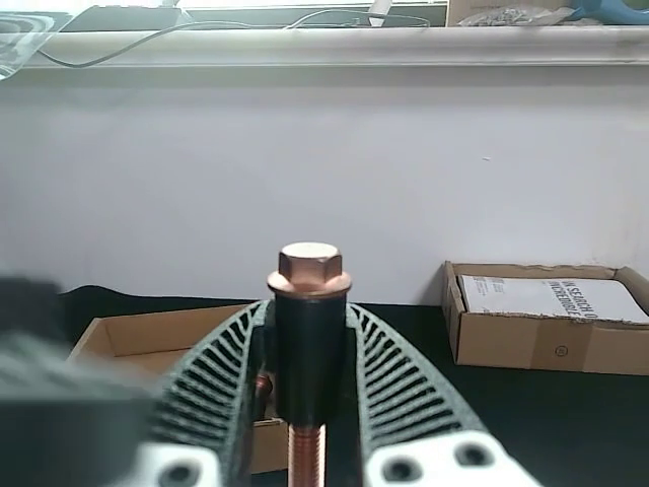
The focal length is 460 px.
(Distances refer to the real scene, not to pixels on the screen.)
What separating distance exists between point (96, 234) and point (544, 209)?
1.496 ft

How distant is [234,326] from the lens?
4.62 inches

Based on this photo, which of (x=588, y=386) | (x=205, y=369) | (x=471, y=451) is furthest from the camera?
(x=588, y=386)

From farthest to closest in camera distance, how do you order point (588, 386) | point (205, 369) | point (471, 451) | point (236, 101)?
point (236, 101), point (588, 386), point (205, 369), point (471, 451)

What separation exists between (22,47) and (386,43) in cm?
29.4

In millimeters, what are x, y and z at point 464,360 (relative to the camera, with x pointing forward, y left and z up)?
(381, -120, -102)

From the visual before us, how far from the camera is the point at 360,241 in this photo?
477 mm

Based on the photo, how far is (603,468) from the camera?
0.276 metres

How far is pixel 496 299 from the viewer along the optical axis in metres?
0.411

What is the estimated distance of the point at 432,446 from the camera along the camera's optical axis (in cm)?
7.8

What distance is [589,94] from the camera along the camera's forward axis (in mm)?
402

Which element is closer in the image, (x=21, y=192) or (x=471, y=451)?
(x=471, y=451)

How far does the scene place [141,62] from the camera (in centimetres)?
39.5

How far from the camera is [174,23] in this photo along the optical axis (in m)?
0.407

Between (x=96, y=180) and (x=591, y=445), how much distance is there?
47.7 cm

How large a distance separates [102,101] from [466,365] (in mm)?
409

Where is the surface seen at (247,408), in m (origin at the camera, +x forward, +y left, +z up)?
(0.094, 0.014, -0.035)

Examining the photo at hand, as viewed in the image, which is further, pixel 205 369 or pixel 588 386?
pixel 588 386

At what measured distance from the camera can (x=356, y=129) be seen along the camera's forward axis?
1.427ft

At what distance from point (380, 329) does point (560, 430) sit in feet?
0.860

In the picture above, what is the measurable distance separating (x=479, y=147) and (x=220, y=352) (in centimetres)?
38.4

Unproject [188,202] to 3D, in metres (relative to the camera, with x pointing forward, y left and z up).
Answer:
(0.475, 0.135, 0.035)

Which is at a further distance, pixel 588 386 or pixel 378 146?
pixel 378 146
